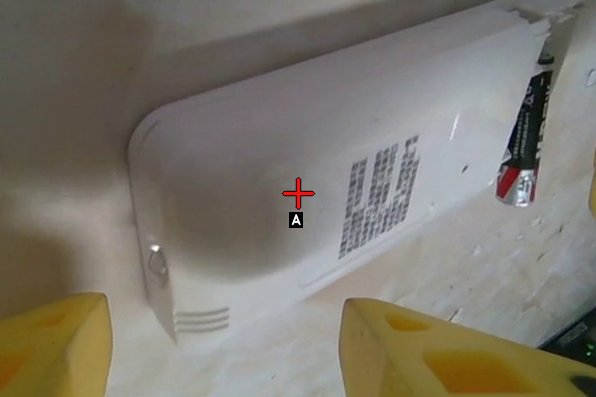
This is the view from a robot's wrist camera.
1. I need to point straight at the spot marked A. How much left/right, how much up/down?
Right by 1.3 cm, up by 2.1 cm.
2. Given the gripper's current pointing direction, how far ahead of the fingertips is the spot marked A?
0.9 cm.
